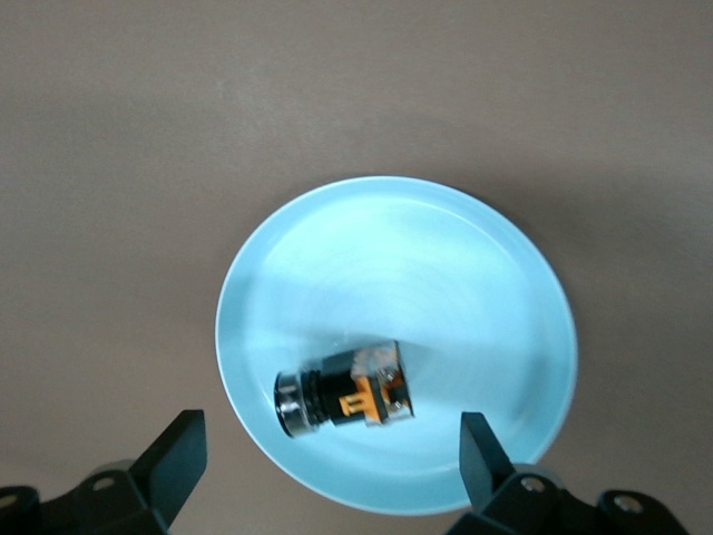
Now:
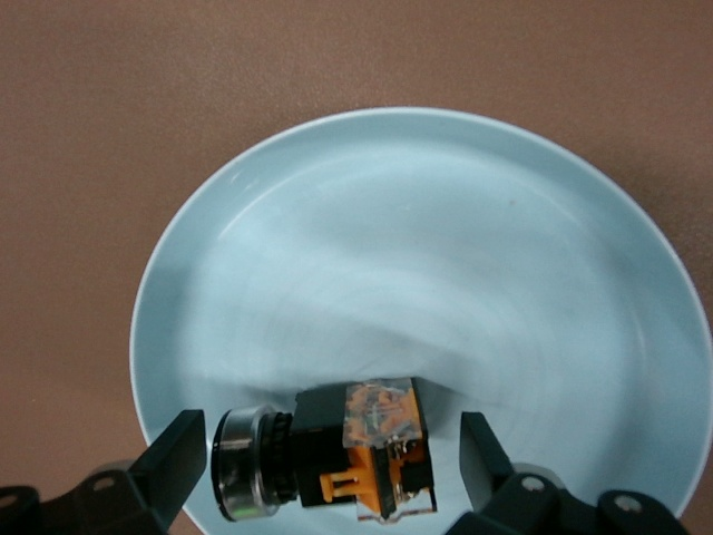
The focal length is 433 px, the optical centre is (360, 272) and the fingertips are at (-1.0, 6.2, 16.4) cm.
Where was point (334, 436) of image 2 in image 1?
[346, 375]
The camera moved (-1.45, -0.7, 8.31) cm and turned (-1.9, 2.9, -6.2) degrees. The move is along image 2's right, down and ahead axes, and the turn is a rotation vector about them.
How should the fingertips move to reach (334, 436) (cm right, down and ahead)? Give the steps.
Match in image 1: (346, 375)
Lens distortion: small
Without the rotation = (346, 375) rotated by (1.9, -2.9, 6.2) degrees = (314, 357)
Shift in y = 357 - 436 = -79 px
Pixels from centre = 357 - 272 = 85 px
Depth = (focal length * move down - pixels from centre * move ahead) / shift = (433 * (-0.7) - 85 * 8.31) / (-79) = (-303.1 - 706.35) / (-79) = -1009.45 / (-79) = 12.8 cm
Right of the camera = (x - centre x) * depth / focal length = (334 - 360) * 12.8 / 433 = -0.8 cm
Down from the camera = (y - centre y) * depth / focal length = (436 - 272) * 12.8 / 433 = 4.8 cm
Offset = (right, down, depth) - fingertips = (-0.8, 4.8, 12.8) - (-1.0, 6.2, 16.4) = (0.2, -1.4, -3.6) cm
Between the fingers? maybe
